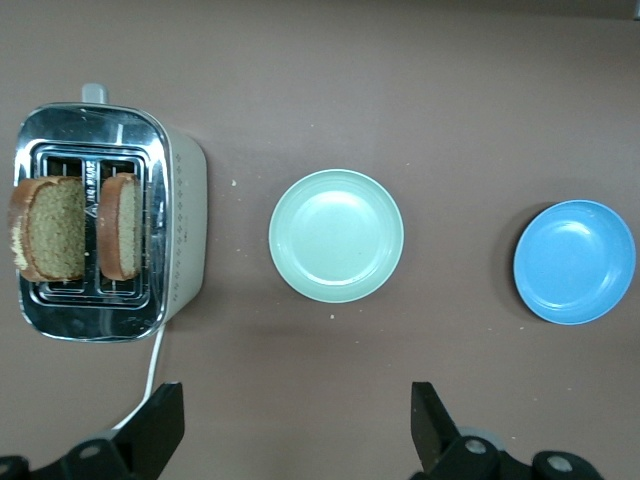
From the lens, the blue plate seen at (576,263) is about 0.611 meters away.
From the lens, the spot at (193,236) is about 0.498 meters away.
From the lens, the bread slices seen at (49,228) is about 0.373 meters away.
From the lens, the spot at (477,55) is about 0.576 meters away.
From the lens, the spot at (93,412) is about 0.602 meters away.
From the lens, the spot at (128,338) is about 0.413 meters away.
